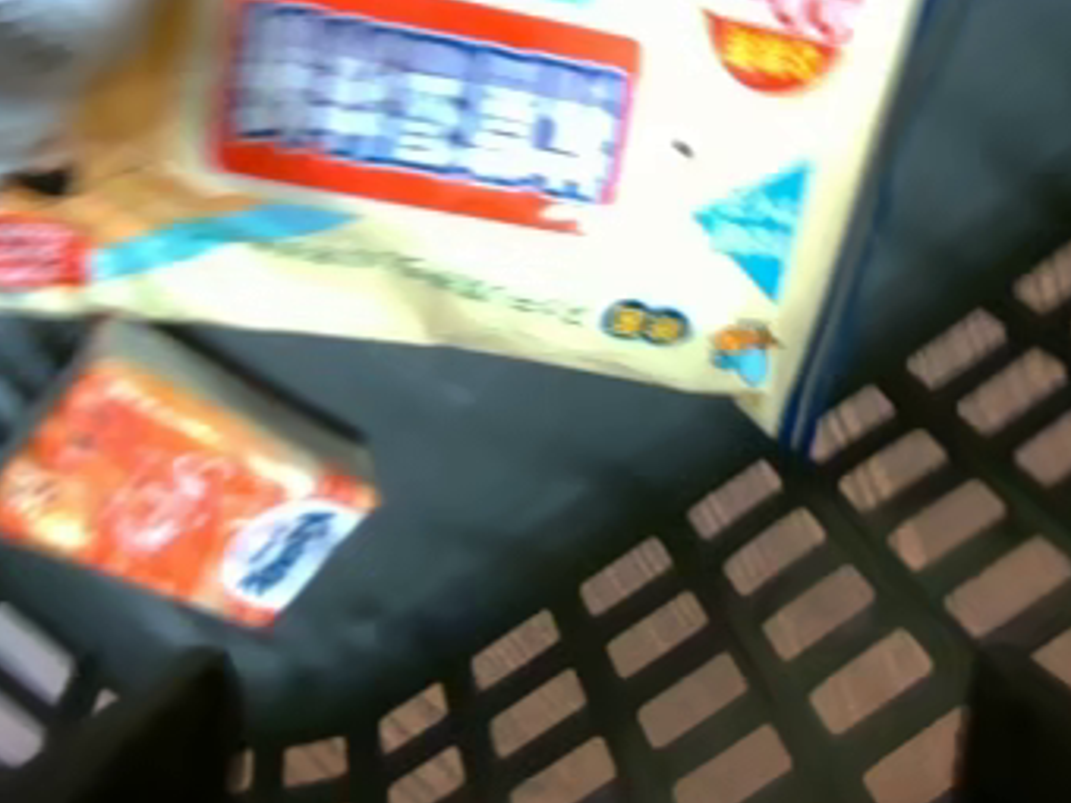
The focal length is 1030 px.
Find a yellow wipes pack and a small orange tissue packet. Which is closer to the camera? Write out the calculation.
Yellow wipes pack: pixel (483, 118), depth ≈ 20.6 cm
Small orange tissue packet: pixel (181, 483), depth ≈ 22.7 cm
Depths: 20.6 < 22.7
Closer to the camera: yellow wipes pack
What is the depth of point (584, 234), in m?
0.217
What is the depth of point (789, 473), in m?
0.271
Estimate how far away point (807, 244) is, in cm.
23.2
